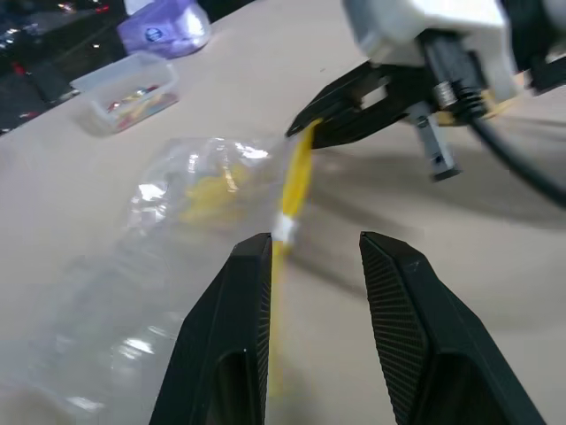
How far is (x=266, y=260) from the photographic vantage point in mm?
89

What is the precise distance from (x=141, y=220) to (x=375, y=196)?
16.0 cm

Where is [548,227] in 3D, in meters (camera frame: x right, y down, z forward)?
(0.139, 0.006, 0.182)

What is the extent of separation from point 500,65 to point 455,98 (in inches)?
1.09

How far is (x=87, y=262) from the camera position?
22.4 centimetres

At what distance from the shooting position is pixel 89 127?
40.4 centimetres

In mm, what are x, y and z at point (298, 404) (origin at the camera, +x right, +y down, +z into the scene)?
(6, 78, 144)

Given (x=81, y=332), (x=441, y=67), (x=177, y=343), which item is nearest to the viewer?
(x=177, y=343)

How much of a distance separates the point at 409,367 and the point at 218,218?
17.8 centimetres

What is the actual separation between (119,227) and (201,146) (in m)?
0.10

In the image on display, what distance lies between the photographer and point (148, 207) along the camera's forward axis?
0.25 metres

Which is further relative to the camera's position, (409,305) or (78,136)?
(78,136)

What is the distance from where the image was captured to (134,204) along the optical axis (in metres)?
0.26

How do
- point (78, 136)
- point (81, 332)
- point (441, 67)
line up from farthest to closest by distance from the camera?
point (78, 136), point (81, 332), point (441, 67)

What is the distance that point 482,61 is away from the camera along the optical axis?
140 mm

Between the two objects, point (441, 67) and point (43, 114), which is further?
point (43, 114)

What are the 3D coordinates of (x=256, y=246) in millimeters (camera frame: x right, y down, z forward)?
(-7, 8, 91)

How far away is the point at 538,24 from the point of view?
14.9 centimetres

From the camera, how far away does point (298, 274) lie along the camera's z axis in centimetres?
19.4

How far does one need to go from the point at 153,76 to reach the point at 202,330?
46.4 cm

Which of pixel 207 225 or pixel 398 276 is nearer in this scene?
pixel 398 276

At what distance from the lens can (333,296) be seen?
18.1 cm

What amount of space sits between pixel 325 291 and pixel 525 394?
12.9 cm
